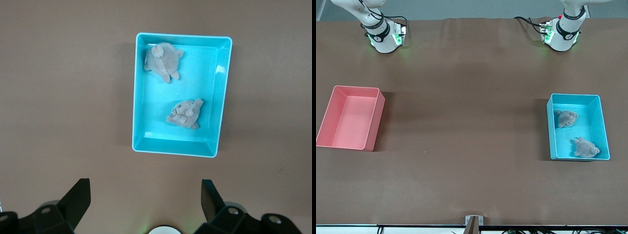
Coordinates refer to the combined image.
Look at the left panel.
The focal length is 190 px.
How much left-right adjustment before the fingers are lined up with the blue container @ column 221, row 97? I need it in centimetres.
18.3 centimetres right.
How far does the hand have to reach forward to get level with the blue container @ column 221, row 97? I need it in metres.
0.357 metres.
